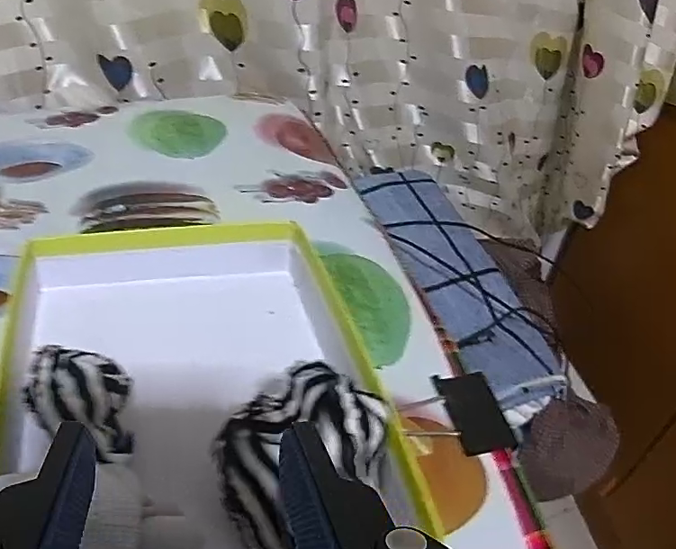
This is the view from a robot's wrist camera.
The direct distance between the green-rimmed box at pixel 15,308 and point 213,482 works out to 12.2 centimeters.
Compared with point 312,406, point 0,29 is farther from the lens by 29.2 centimeters.
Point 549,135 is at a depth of 84.9 centimeters.
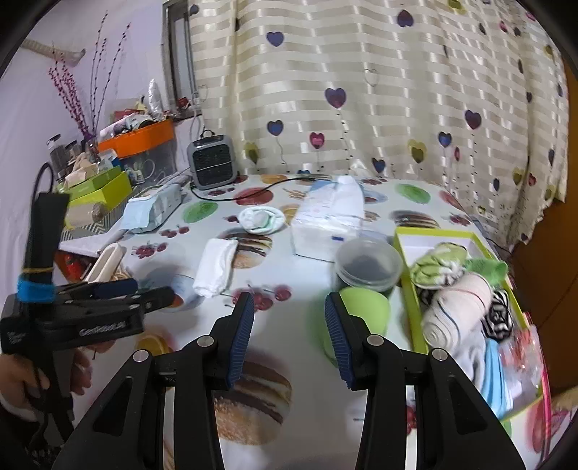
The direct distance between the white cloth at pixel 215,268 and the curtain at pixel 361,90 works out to 56.4 centimeters.
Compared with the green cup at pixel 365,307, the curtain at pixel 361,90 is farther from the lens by 31.0 centimeters.
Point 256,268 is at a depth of 29.6 centimeters.
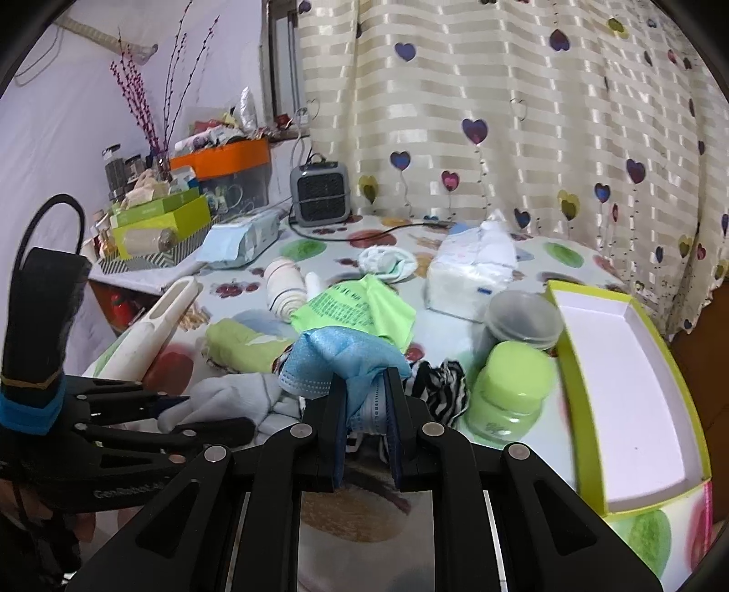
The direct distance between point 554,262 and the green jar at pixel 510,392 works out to 37.5 centimeters.
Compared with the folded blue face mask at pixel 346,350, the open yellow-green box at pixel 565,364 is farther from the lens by 9.9 centimeters.
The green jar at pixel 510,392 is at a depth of 14.3 centimeters.
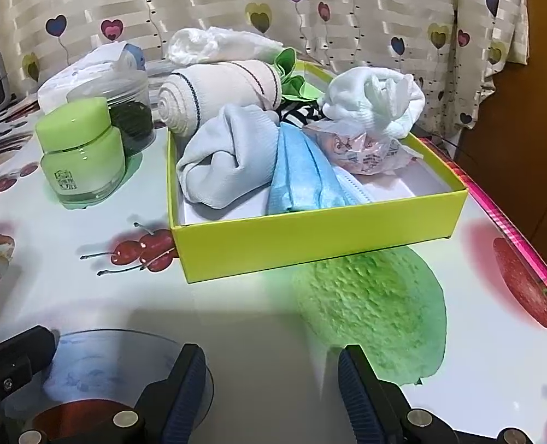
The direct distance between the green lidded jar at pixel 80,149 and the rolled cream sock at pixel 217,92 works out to 9.0 centimeters.
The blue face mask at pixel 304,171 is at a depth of 15.7 centimeters.
